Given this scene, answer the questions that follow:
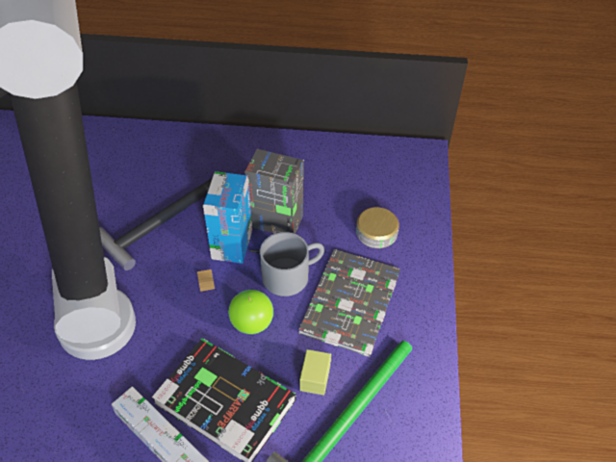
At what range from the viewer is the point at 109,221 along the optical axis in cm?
150.6

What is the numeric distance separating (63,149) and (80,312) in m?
0.349

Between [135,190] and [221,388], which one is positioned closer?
[221,388]

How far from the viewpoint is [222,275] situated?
4.675 ft

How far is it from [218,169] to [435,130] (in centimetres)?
50.1

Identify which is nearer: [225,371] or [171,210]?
[225,371]

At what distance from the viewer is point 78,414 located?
1.242 meters

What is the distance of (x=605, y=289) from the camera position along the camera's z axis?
222.4 cm

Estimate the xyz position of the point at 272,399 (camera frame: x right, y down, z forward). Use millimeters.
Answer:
(-59, 285, 1235)

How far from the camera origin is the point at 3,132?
5.470 feet

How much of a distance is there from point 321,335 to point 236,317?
0.161 metres

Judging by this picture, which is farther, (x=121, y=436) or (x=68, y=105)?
(x=121, y=436)

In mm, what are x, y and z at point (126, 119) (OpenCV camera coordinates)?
(-421, -258, 1697)

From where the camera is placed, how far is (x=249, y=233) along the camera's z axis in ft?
4.831

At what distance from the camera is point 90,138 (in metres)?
1.658

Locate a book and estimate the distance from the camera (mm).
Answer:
[350, 302], 1376 mm

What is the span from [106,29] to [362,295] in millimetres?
2095

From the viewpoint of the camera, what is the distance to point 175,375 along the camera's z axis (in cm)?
126.1
